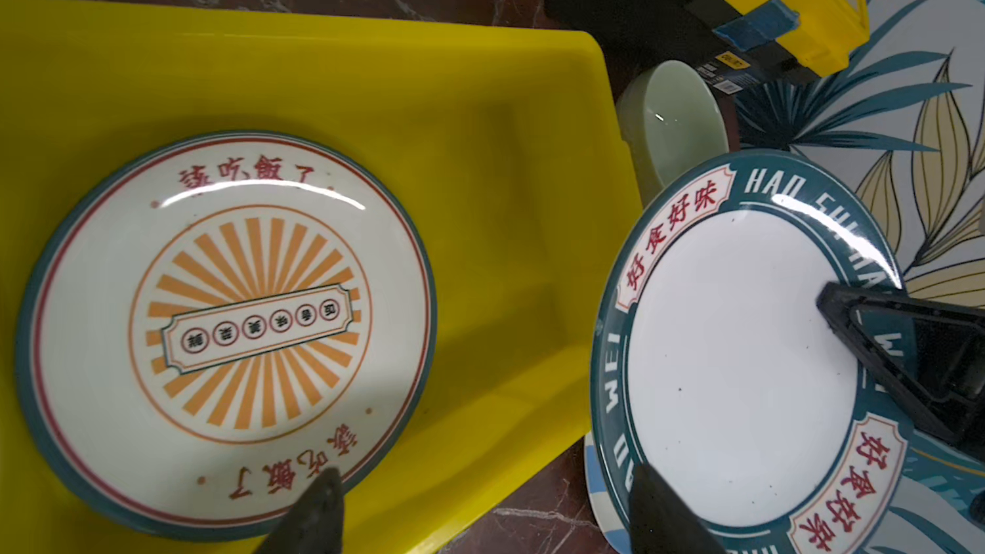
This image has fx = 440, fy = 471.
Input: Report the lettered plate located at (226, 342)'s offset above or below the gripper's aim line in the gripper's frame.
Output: down by 65 mm
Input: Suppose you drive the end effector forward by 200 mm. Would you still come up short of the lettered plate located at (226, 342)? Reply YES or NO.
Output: NO
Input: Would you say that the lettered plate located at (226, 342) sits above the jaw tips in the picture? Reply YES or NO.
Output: YES
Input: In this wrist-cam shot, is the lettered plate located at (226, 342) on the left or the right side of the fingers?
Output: left
